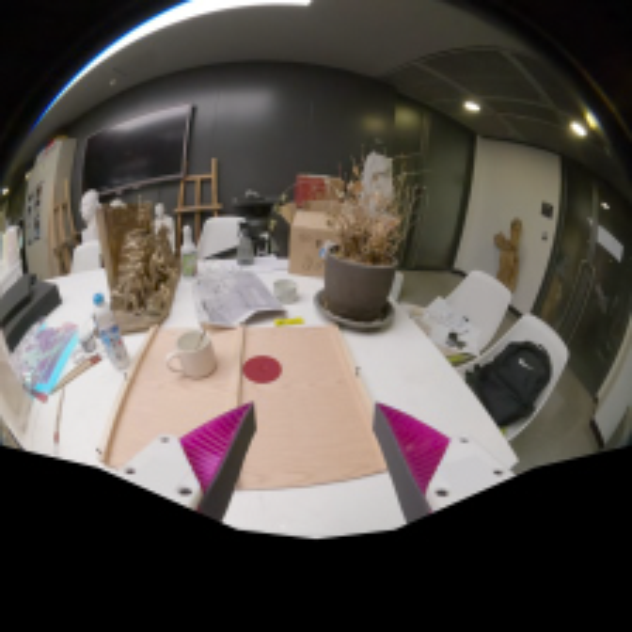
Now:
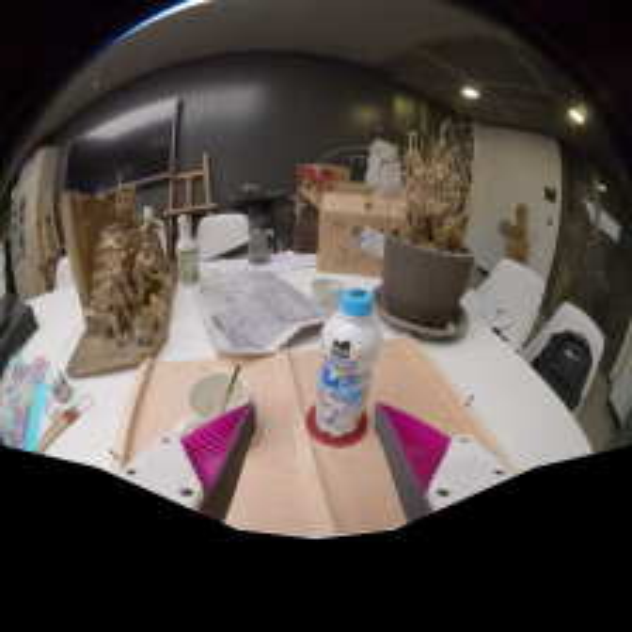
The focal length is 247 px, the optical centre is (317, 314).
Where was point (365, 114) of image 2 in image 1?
[367, 123]
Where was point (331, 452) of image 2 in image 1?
[252, 385]
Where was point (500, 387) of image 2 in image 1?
[402, 371]
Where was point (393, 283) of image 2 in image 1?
[328, 286]
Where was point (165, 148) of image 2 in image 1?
[178, 148]
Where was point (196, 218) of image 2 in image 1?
[203, 217]
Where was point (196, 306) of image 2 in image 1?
[191, 293]
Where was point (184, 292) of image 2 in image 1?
[185, 283]
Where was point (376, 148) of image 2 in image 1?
[371, 160]
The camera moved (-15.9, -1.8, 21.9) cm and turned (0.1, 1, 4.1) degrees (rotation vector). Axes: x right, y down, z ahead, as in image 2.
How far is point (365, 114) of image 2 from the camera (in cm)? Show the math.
Same point in image 1: (367, 123)
Lens distortion: too large to triangulate
Estimated depth ≈ 193.9 cm
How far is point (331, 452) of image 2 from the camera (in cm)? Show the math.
Same point in image 1: (252, 385)
Lens distortion: too large to triangulate
Estimated depth ≈ 29.2 cm
